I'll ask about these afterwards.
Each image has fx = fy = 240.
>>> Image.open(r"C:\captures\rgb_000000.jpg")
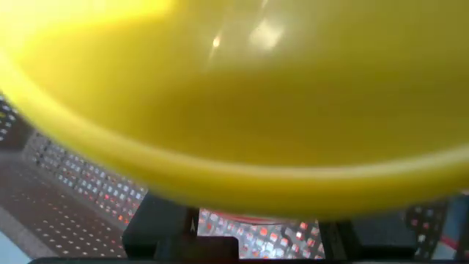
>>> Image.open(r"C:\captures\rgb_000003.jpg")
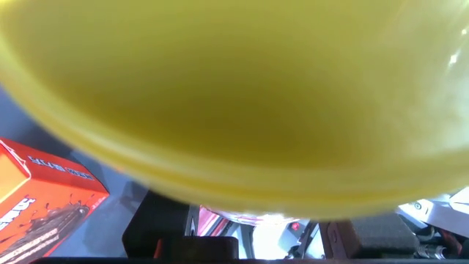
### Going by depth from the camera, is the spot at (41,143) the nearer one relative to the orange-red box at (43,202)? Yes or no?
no

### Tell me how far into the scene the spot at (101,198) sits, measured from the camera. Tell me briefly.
Somewhere near 20.8 centimetres.

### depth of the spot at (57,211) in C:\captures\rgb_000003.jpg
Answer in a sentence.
It's about 16.7 centimetres away.

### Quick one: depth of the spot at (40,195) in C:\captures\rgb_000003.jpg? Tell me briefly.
Maybe 14.3 centimetres.

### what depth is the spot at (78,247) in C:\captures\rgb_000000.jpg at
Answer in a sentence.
I'd estimate 23.4 centimetres.

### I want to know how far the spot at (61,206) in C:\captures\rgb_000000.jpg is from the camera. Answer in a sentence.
The spot at (61,206) in C:\captures\rgb_000000.jpg sits about 28.0 centimetres away.

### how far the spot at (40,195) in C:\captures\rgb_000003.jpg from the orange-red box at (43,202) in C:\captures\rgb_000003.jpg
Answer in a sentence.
They're about 1.0 centimetres apart.

